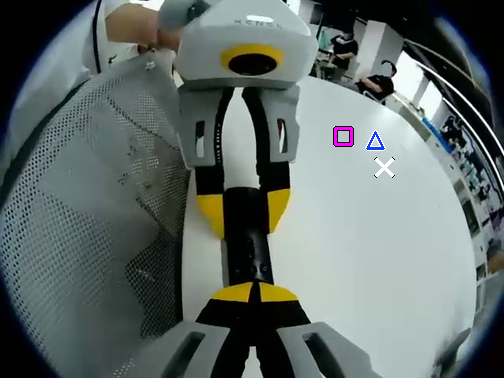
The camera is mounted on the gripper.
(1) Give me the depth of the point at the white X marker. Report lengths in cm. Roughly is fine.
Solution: Roughly 26 cm.
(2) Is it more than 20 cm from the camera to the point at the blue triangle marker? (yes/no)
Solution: yes
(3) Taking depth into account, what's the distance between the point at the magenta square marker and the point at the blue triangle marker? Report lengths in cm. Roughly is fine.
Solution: 13 cm
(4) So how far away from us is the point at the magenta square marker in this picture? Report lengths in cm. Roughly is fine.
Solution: Close to 29 cm.
